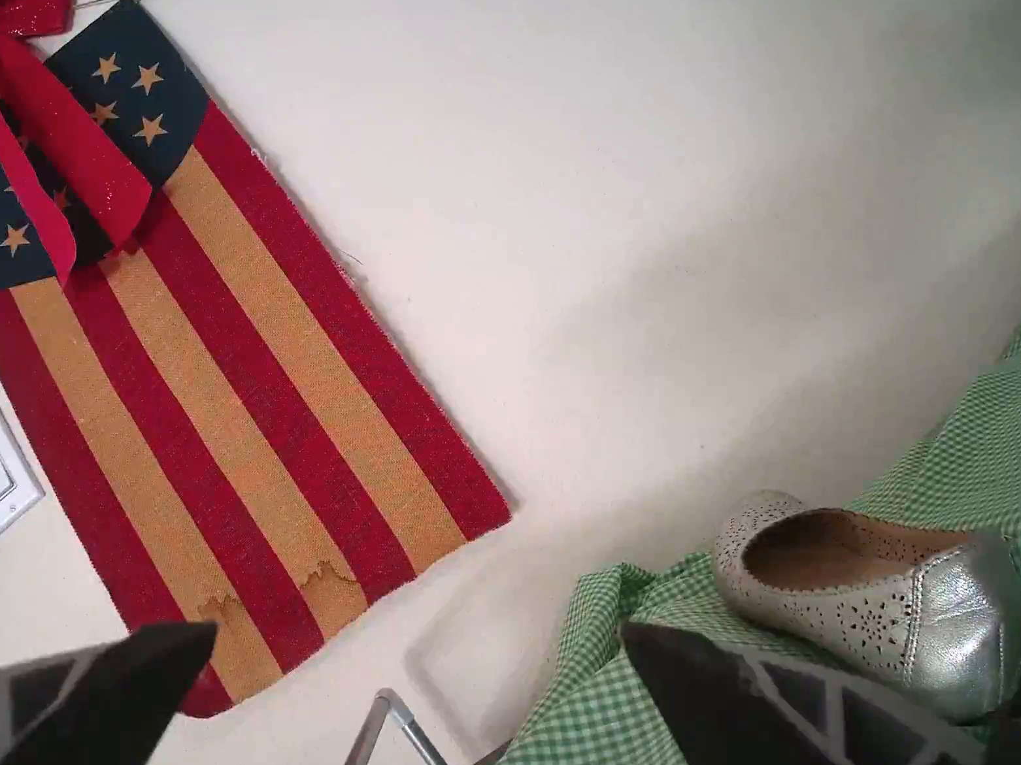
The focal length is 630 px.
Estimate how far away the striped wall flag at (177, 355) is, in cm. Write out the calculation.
True span ≈ 33.3 cm
Endpoints: (36, 453), (327, 251)
Span in the image = sqrt((327 - 36)^2 + (453 - 251)^2) = 354 px
Distance = focal length * true span / span in the image = 630 * 33.3 / 354 = 59.3 cm
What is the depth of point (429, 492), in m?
0.533
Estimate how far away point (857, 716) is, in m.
0.072
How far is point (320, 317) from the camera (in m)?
0.561
